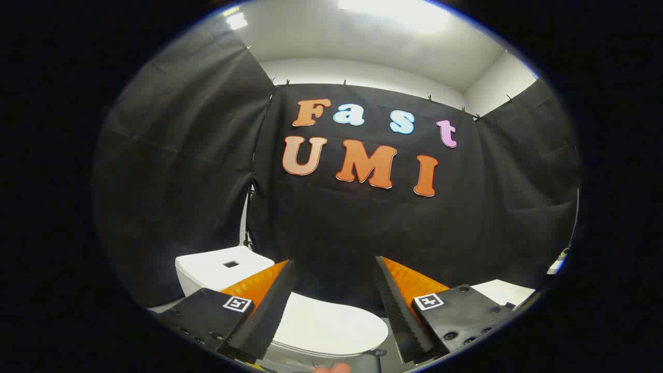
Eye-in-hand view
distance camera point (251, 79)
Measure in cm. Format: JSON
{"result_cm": 89.1}

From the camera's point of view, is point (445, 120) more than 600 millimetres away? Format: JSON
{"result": true}

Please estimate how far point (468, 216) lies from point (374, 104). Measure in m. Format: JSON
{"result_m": 1.297}

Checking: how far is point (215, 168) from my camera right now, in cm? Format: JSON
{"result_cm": 87.2}

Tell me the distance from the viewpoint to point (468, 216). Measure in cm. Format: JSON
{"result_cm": 100.6}

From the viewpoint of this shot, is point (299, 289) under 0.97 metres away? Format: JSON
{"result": false}

